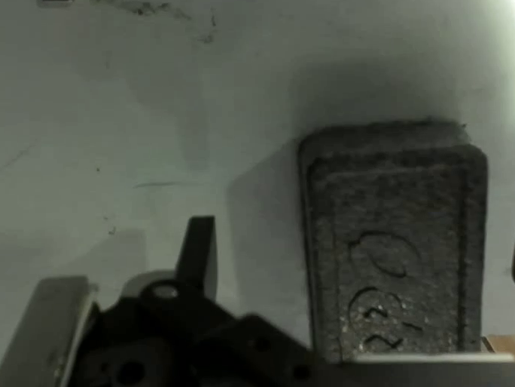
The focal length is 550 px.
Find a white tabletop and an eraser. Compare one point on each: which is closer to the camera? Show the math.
White tabletop: at (166, 117), depth ≈ 18.1 cm
Eraser: at (403, 207), depth ≈ 15.2 cm
Depths: 15.2 < 18.1
Closer to the camera: eraser
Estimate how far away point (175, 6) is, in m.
0.171
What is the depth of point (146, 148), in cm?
18.5
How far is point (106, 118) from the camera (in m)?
0.183
